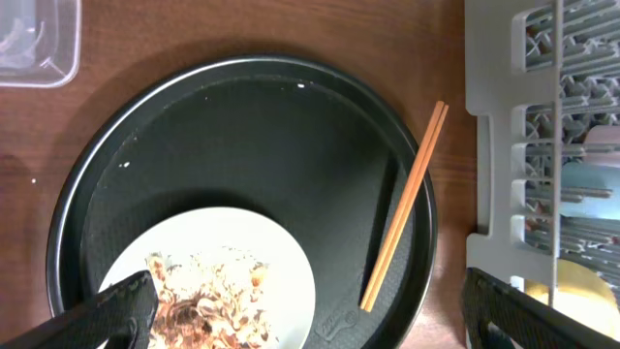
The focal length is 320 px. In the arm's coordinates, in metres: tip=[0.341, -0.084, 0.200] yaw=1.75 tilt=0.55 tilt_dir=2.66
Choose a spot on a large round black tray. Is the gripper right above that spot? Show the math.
Large round black tray: at (262, 134)
Going straight down, the gripper lands at: (232, 206)
Gap right in the image ≈ 0.029 m
Gap up in the image ≈ 0.066 m
Image right, in the arm's axes = (cos(yaw), sin(yaw)) = (cos(1.75), sin(1.75)) = (-0.178, 0.984)
Image up, in the arm's axes = (-sin(yaw), cos(yaw)) = (-0.984, -0.178)
Move = gap right × image right + gap up × image up = 0.029 × (-0.178, 0.984) + 0.066 × (-0.984, -0.178) = (-0.070, 0.017) m
Target = tip + move = (0.341, -0.084) + (-0.070, 0.017) = (0.271, -0.067) m
Length of the move = √((-0.070)² + 0.017²) = 0.072 m
Lined up (within 0.02 m)? 0.072 ≥ 0.02, so no
